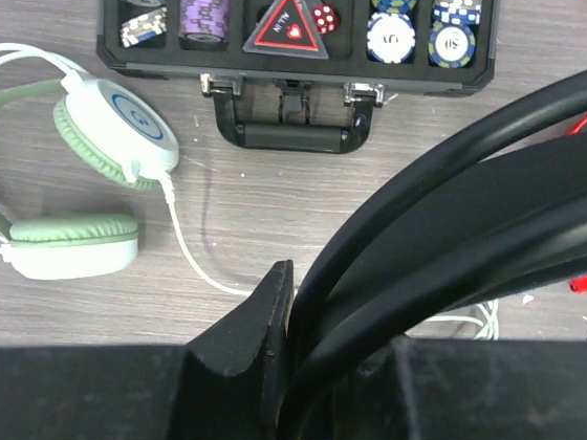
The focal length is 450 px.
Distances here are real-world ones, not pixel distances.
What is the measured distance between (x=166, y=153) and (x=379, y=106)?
7.30 inches

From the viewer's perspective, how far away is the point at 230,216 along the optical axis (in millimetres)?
448

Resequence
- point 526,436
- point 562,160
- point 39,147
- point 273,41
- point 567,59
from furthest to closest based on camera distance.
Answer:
point 39,147 → point 567,59 → point 273,41 → point 562,160 → point 526,436

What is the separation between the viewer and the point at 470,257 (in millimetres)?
68

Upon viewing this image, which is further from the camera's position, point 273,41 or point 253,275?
point 253,275

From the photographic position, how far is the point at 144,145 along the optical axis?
1.179ft

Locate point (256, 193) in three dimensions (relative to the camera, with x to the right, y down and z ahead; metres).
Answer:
(-0.036, -0.026, 0.444)

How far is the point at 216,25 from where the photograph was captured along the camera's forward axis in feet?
1.201

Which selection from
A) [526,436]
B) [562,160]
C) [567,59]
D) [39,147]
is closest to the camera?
[526,436]

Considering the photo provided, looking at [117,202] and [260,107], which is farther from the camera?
[117,202]

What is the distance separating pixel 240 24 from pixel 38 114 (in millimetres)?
222

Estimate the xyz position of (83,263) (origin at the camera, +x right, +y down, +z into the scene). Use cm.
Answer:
(-16.7, 3.5, 36.7)

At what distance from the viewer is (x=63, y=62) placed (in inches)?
16.17

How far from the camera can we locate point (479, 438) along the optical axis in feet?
0.107

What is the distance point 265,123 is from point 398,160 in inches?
5.20

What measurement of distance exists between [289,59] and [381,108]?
104 millimetres

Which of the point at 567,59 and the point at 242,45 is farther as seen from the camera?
the point at 567,59

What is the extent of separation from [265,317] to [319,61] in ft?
1.060

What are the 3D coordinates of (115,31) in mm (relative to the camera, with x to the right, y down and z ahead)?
(-148, -157, 383)

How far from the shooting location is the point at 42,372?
0.036 metres

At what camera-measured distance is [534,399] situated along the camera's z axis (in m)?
0.033

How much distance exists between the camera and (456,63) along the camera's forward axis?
0.376m

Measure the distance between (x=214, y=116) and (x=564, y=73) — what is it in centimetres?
33.6
